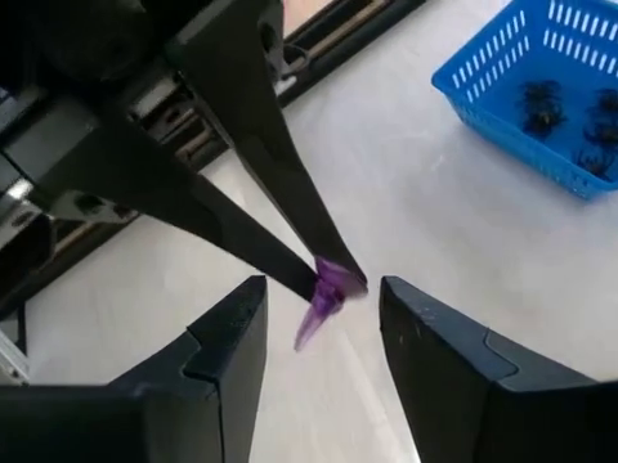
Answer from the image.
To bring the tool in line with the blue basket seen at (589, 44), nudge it right.
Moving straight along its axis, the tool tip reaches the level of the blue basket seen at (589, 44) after 24.9 centimeters.
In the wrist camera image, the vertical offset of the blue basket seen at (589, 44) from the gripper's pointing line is 7.9 centimeters up.
